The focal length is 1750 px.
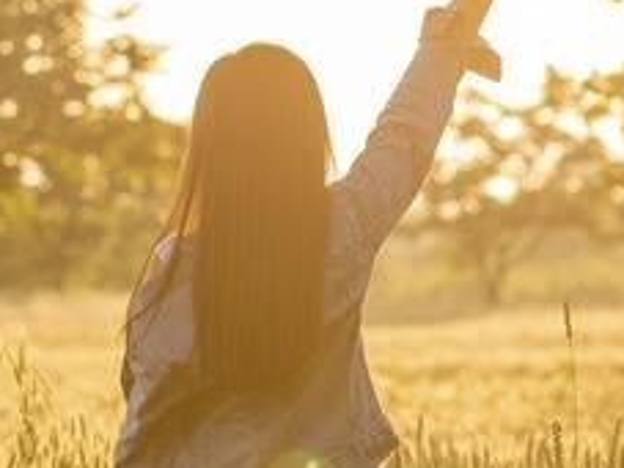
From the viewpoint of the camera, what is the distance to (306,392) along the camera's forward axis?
15.3 feet

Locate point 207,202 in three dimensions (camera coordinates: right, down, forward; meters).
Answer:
(-0.25, -0.08, 4.31)

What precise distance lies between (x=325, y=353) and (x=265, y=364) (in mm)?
354

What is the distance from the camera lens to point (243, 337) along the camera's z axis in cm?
430

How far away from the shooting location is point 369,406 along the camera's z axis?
4.72m

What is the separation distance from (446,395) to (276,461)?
17.3 m

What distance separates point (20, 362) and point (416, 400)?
14607 millimetres

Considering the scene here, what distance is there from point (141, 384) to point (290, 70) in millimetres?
941

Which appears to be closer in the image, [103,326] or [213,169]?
[213,169]

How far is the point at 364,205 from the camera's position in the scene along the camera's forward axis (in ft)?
14.8

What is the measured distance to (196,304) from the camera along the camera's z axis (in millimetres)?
4327

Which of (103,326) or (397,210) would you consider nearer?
(397,210)

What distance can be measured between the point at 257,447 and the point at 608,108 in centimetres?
2197

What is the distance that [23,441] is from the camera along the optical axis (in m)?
7.11

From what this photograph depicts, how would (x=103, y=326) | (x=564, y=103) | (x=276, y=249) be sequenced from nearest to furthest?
(x=276, y=249), (x=564, y=103), (x=103, y=326)

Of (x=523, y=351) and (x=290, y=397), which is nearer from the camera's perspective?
(x=290, y=397)

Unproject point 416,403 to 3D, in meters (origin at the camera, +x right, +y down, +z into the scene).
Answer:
(1.22, 1.98, 20.47)

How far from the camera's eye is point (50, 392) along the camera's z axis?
729 cm

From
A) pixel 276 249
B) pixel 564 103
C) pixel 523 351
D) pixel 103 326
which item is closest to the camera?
pixel 276 249

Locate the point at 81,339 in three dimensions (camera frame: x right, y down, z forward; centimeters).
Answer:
(-692, 318, 5313)

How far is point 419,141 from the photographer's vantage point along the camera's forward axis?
4590 millimetres

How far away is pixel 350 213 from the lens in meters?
4.48

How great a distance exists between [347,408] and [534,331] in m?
52.3
